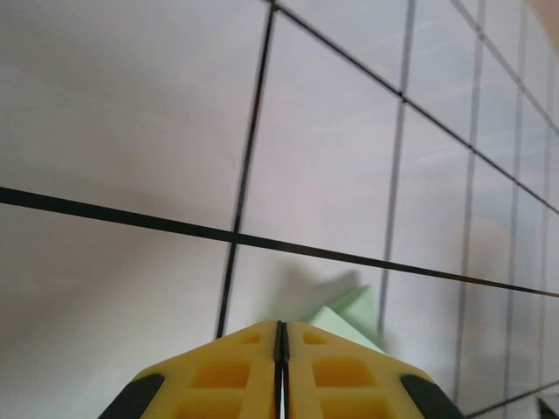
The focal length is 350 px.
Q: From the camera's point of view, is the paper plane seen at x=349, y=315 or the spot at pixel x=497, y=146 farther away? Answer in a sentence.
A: The spot at pixel x=497, y=146 lies farther out.
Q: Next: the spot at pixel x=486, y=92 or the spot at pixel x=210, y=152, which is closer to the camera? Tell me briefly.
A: Should be the spot at pixel x=210, y=152.
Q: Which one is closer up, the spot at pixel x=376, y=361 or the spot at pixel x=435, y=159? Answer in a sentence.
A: The spot at pixel x=376, y=361 is in front.
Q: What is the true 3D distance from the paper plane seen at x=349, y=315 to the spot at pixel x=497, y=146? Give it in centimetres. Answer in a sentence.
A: I'd say 22.9 centimetres.
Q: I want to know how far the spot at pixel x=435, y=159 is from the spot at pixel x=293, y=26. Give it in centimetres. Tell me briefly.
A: Looks like 13.4 centimetres.
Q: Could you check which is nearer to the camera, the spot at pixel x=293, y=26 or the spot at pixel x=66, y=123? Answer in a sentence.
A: The spot at pixel x=66, y=123 is closer.
